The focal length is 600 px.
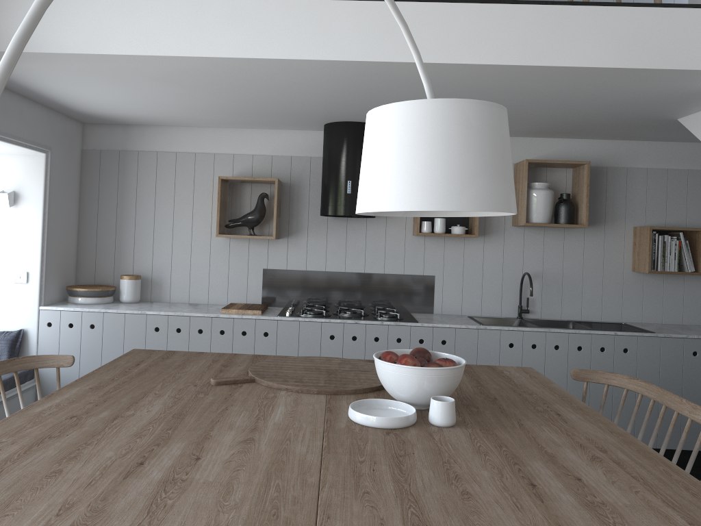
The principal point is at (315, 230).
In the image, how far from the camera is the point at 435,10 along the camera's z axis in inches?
112

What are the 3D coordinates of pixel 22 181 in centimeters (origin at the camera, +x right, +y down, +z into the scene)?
(-208, -35, 428)

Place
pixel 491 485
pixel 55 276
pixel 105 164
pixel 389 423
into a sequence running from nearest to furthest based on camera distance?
pixel 491 485
pixel 389 423
pixel 55 276
pixel 105 164

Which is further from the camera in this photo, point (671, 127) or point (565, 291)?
point (565, 291)

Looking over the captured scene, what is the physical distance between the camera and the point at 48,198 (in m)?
4.30

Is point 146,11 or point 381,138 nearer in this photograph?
point 381,138

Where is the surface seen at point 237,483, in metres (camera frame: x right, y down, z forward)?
(-0.17, 0.57, 1.37)

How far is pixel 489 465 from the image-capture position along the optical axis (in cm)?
154

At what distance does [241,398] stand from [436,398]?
660mm

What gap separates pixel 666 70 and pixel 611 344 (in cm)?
202

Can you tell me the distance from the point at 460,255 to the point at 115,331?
103 inches

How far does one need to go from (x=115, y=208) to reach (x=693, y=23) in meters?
3.98

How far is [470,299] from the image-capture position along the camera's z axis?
4.70m

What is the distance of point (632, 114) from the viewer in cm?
375

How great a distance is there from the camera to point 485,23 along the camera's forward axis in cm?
283

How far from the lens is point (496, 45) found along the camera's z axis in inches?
111

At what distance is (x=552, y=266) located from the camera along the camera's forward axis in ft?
15.3

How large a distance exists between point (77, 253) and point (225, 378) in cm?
302

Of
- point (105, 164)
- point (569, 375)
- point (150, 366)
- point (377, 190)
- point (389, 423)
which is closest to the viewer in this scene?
point (377, 190)

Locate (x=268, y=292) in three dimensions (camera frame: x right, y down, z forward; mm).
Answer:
(-368, 484, 4758)

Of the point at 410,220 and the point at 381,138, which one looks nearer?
the point at 381,138

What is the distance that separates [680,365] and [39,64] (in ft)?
14.4

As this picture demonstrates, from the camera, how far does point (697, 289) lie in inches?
182
